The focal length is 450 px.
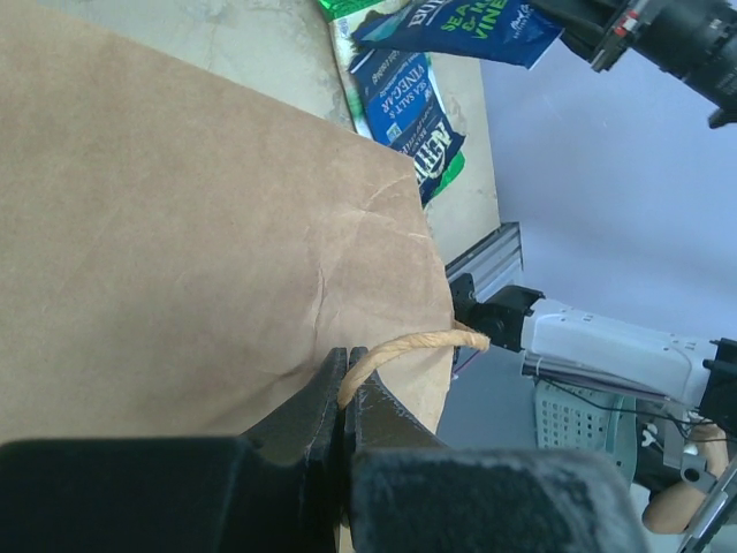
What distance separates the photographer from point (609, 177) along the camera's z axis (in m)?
0.72

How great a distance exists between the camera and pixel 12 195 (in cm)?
13.1

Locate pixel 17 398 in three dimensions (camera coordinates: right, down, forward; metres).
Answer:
(-0.102, 0.034, 0.127)

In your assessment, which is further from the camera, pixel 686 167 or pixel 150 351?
pixel 686 167

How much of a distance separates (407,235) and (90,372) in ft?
0.40

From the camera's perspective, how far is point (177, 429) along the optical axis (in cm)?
14.1

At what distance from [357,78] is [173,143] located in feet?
1.19

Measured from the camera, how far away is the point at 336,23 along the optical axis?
45.4cm

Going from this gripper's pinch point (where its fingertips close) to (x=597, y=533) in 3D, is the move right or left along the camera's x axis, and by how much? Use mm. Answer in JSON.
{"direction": "right", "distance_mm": 23}

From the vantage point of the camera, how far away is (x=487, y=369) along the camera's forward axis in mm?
817

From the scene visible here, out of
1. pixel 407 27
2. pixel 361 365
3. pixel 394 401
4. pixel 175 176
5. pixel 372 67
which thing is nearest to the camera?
pixel 394 401

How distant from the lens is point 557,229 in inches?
31.98

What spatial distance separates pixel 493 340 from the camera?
58.1cm

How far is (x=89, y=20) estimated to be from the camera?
318mm

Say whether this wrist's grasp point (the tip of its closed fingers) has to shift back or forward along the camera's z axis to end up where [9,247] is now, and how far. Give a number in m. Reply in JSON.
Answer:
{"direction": "back", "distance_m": 0.019}

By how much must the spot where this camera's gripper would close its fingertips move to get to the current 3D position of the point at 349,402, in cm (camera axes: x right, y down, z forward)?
(0.3, 0.1, -5.2)

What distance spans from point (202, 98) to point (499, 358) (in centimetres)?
77.5

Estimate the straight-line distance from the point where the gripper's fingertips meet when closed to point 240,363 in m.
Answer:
0.04

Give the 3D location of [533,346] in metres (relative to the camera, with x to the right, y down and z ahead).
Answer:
(0.197, 0.081, 0.553)

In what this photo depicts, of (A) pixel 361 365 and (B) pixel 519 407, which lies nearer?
(A) pixel 361 365

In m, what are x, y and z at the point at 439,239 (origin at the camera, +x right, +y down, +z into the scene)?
(0.098, -0.062, 0.676)

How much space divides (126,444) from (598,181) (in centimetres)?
82.0

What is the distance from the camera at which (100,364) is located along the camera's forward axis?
13.4 centimetres

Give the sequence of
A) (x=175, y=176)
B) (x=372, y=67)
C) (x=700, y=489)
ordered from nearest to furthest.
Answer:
1. (x=175, y=176)
2. (x=372, y=67)
3. (x=700, y=489)

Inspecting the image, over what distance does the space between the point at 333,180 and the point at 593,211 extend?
2.297 feet

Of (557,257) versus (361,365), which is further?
(557,257)

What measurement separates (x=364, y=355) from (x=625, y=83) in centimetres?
71.2
